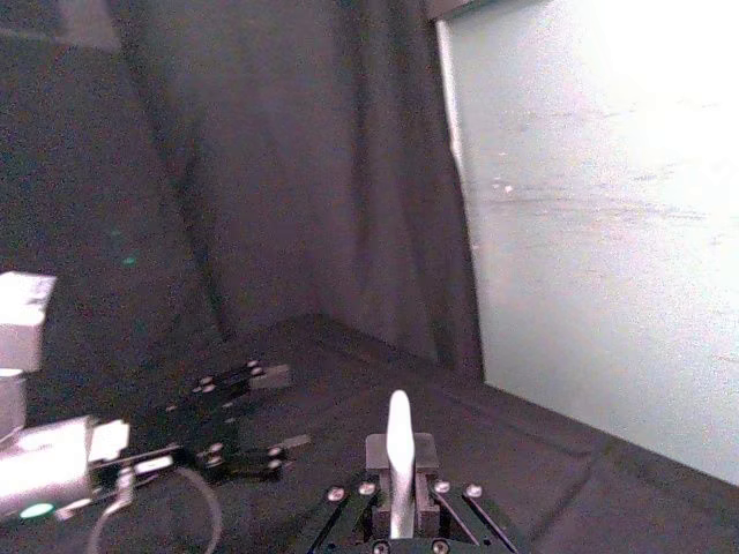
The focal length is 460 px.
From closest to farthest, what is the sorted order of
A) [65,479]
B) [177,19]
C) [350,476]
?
[65,479] < [350,476] < [177,19]

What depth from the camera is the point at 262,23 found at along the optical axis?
2.322 ft

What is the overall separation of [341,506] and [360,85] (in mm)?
770

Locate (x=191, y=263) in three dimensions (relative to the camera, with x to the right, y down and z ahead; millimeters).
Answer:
(-295, -23, 751)

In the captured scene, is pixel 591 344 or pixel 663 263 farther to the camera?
pixel 591 344

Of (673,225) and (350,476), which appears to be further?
(673,225)

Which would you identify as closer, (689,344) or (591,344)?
(689,344)

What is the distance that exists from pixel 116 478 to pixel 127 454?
1.8cm

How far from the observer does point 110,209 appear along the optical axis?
26.35 inches

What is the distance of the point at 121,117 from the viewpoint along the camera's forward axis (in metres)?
0.651

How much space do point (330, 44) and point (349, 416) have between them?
59.4 centimetres

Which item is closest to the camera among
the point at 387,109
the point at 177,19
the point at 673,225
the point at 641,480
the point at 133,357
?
the point at 641,480

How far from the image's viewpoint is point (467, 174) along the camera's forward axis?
0.852 meters

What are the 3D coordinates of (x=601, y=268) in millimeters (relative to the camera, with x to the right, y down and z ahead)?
(359, -14, 700)

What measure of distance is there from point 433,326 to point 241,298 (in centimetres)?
38.3

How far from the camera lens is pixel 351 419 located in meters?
0.527

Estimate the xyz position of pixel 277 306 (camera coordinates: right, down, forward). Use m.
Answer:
(-0.171, 0.054, 0.855)

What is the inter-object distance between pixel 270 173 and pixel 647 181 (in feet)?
1.880

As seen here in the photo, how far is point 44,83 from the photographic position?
602 millimetres

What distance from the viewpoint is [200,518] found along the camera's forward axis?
0.420 meters

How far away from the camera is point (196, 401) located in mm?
367

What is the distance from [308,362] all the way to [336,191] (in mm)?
322

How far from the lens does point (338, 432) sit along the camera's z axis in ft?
1.674
